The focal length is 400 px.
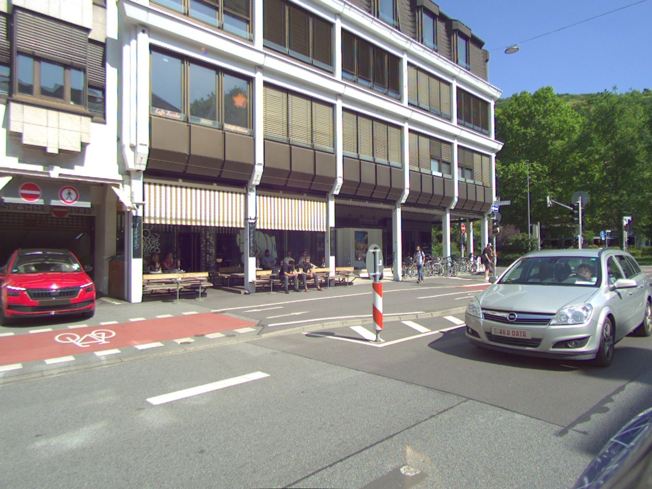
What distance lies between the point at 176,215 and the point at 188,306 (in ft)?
9.92

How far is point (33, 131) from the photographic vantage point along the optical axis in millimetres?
9463

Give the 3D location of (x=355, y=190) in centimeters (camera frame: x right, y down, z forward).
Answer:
(124, -226, 1756)

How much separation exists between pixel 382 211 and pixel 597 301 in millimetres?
18261

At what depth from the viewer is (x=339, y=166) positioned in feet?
54.2

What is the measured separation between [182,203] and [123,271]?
264 centimetres

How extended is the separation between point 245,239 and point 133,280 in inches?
161

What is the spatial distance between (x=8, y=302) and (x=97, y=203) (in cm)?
659

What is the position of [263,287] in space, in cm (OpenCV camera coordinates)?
(-230, 153, 1472)

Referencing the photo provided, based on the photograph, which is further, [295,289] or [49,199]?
[295,289]

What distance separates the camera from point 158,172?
1207cm

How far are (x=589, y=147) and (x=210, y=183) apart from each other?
237 ft

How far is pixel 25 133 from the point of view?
9351 millimetres

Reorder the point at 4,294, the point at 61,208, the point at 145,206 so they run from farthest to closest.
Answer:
1. the point at 61,208
2. the point at 145,206
3. the point at 4,294

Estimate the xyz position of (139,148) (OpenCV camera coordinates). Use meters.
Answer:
(-5.26, -2.61, 11.01)

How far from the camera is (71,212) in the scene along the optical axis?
1335cm

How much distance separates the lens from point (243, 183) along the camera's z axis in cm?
1426

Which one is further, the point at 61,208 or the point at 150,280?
the point at 61,208

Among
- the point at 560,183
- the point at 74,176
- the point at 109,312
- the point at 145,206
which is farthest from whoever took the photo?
the point at 560,183

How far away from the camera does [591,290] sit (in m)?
5.59

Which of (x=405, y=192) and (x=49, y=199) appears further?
(x=405, y=192)

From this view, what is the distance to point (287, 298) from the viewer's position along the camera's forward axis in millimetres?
12514

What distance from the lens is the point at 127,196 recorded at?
1071 cm
